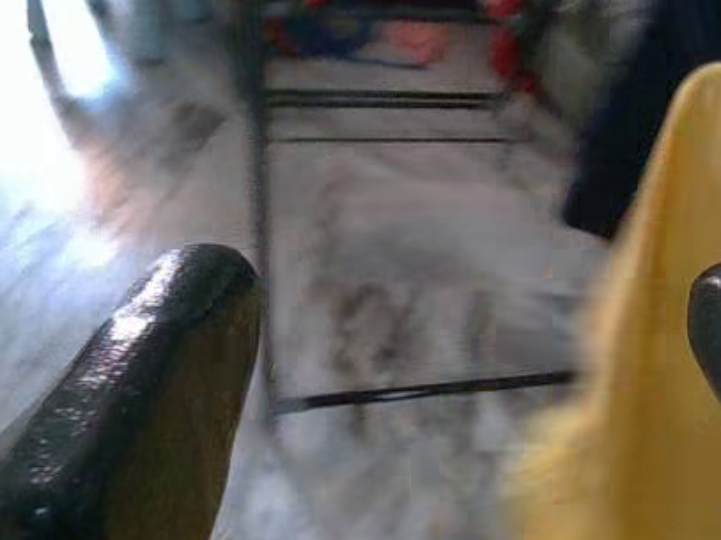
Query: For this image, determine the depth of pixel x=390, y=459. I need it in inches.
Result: 35.5
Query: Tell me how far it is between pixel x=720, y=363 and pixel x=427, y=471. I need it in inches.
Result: 32.8
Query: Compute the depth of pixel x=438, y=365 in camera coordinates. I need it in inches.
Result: 39.7
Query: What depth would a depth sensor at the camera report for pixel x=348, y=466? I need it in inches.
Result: 35.1
